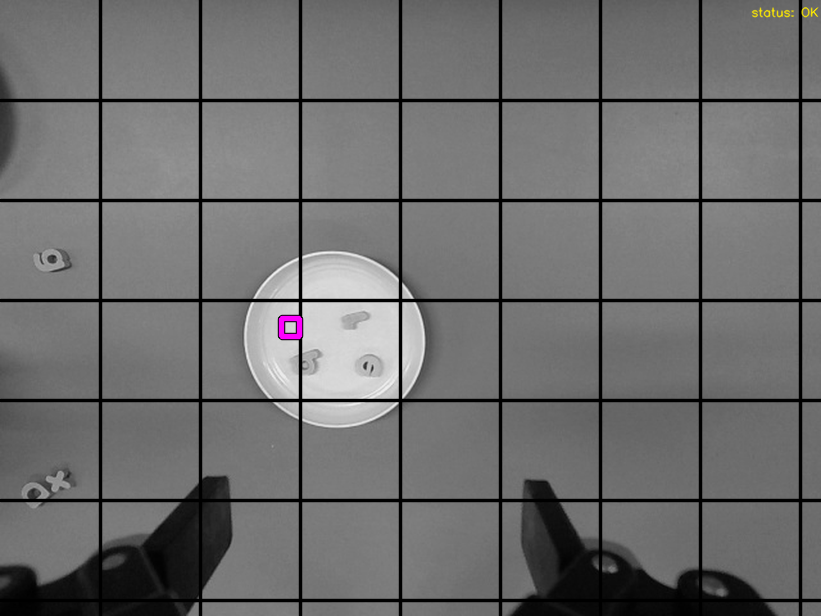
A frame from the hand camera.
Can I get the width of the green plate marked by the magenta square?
20.1 cm
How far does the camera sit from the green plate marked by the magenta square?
56.4 cm
